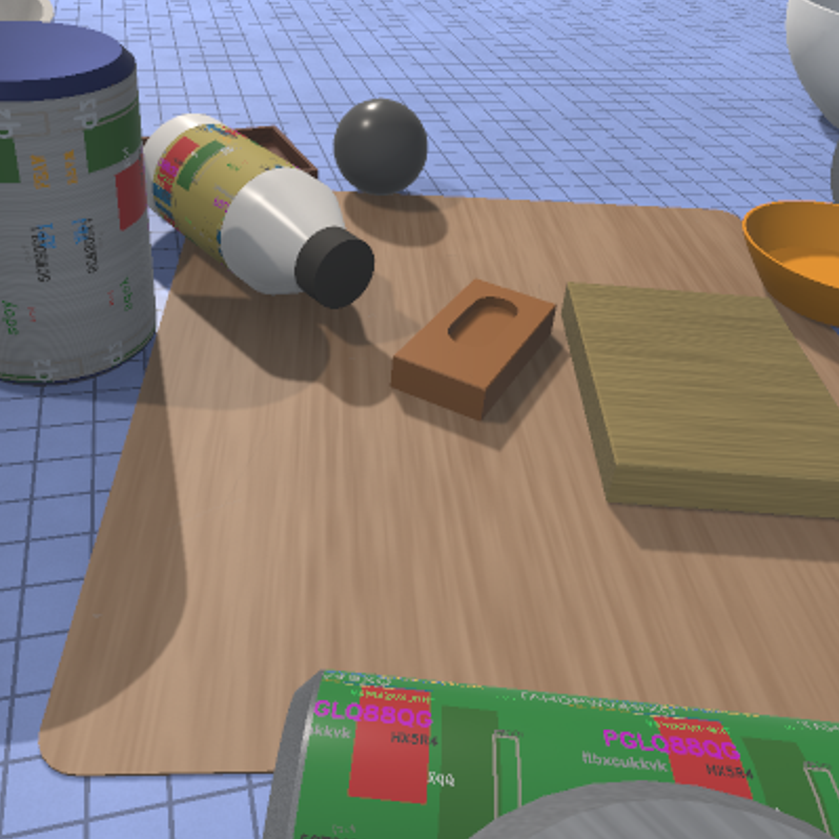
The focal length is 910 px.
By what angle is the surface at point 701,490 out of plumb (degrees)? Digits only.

0

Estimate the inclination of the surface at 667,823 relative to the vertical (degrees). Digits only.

90

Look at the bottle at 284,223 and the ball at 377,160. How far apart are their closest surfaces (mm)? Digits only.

49

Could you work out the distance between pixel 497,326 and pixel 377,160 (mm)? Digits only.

134

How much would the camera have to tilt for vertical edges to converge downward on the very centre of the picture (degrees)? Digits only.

52

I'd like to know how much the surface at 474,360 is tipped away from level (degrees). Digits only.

0

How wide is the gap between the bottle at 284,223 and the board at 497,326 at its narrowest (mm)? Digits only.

31

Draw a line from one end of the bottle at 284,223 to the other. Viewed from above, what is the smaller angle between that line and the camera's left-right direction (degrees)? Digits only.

49

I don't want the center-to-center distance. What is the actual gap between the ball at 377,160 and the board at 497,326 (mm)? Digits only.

98

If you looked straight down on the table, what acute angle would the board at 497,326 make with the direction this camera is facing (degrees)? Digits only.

24

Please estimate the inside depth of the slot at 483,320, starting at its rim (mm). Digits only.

5

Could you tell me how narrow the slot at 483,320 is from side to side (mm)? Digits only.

19

